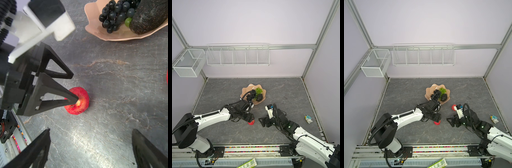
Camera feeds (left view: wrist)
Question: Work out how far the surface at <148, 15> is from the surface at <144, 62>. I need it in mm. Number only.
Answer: 87

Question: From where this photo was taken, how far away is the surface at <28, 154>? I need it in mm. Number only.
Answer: 69

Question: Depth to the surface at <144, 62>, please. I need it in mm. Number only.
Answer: 205

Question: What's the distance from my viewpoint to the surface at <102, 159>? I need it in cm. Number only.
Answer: 18.6

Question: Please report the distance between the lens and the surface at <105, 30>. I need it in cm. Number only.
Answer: 26.5

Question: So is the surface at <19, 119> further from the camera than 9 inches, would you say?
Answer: Yes.

